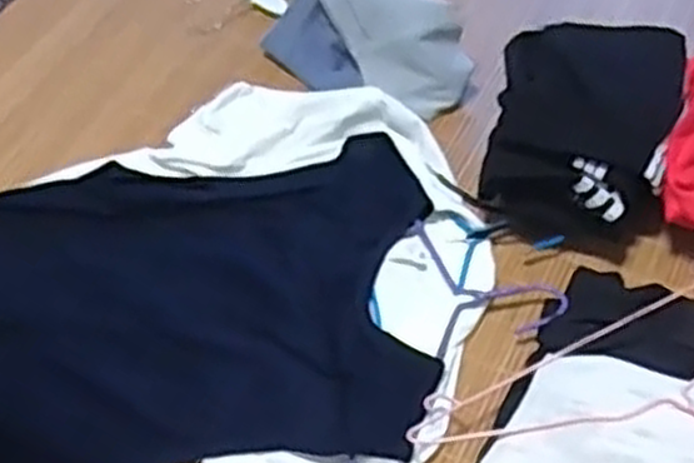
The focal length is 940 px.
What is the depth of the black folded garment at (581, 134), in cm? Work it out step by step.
Edge pixels: (581, 24), (583, 246)
Real size ≈ 21.7 cm
Size in pixels = sqrt((583 - 581)^2 + (246 - 24)^2) = 222 px
Distance = focal length * real size / size in pixels = 940 * 21.7 / 222 = 91.9 cm
